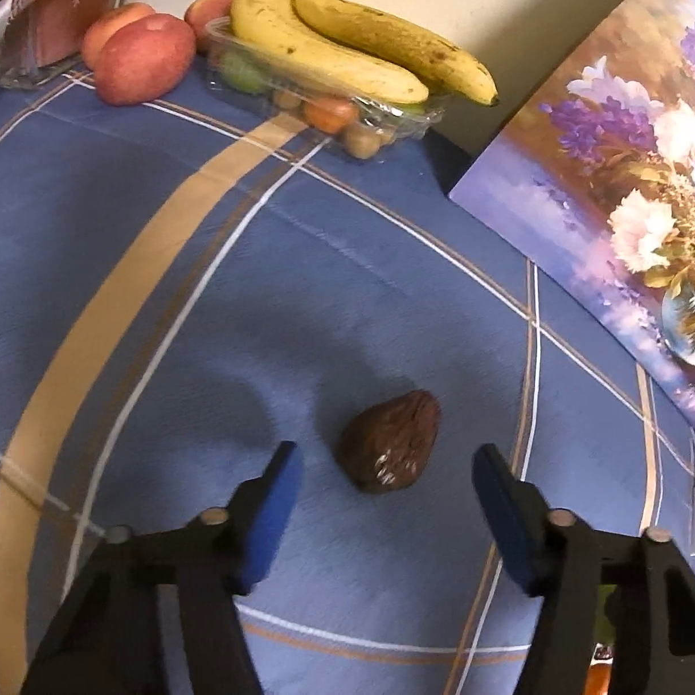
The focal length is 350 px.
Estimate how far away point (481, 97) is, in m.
0.184
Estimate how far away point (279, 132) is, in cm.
19.2
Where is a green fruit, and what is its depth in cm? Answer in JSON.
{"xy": [248, 71], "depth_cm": 16.8}
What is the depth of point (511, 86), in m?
0.226
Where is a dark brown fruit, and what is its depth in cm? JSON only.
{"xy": [384, 446], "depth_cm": 12.6}
